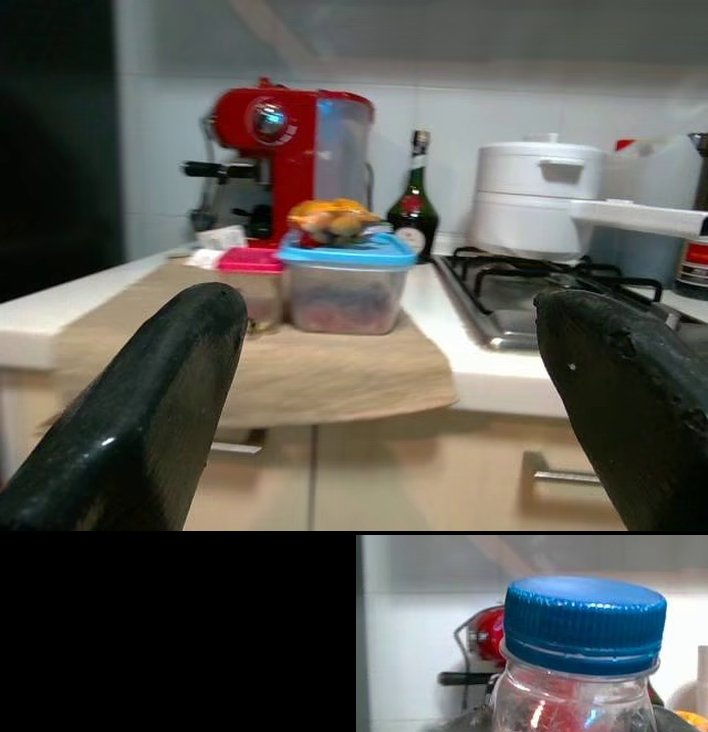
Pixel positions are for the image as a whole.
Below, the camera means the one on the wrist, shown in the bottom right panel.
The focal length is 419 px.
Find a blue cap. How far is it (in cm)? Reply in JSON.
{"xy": [583, 622], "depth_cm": 6.9}
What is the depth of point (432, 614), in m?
0.880
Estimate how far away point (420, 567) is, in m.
0.872
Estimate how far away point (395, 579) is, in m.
0.866
